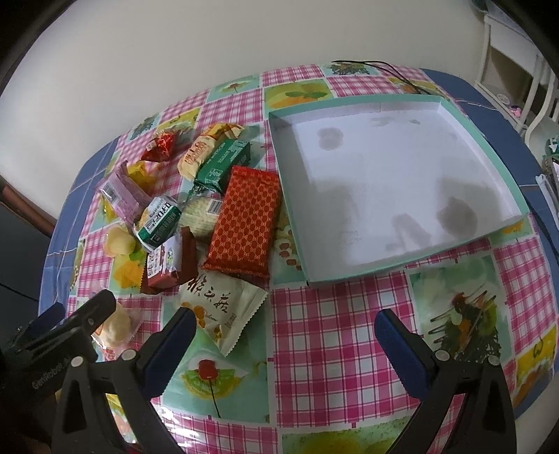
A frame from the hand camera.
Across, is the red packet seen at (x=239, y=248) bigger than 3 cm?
yes
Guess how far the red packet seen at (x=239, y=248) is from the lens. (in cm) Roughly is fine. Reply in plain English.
Roughly 19 cm from the viewpoint.
